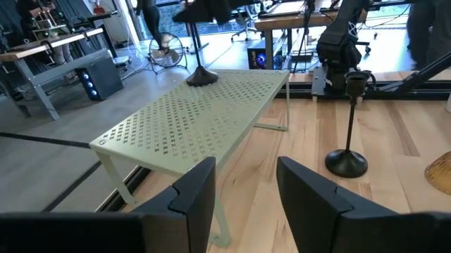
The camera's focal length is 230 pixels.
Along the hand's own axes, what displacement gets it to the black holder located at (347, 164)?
202 millimeters to the right, 141 millimeters down, 262 millimeters forward

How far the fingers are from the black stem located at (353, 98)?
303 millimeters

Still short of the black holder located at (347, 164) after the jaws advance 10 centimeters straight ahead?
yes

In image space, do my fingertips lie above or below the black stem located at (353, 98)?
below

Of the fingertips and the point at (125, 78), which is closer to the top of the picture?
the point at (125, 78)

